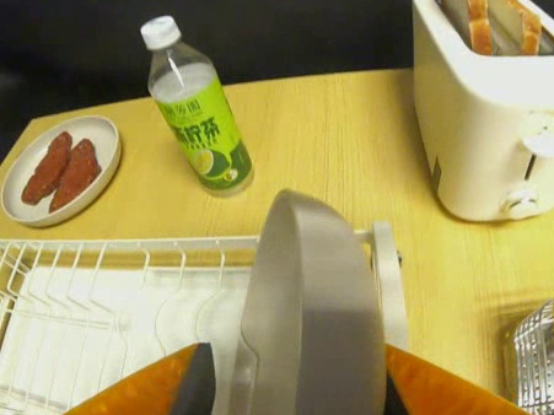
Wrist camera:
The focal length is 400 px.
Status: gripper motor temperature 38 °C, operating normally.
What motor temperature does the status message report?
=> The reported gripper motor temperature is 38 °C.
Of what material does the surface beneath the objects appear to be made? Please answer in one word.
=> Wood
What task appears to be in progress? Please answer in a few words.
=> Handling a plate at a rack
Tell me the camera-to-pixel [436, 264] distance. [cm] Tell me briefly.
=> Close to 31.8 centimeters.
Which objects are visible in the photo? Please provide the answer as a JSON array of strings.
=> ["bottle with a green label", "dish with two reddish-brown food items", "white toaster with bread", "white wire rack", "grey plate-like object", "metal mesh container", "gripper with orange parts"]
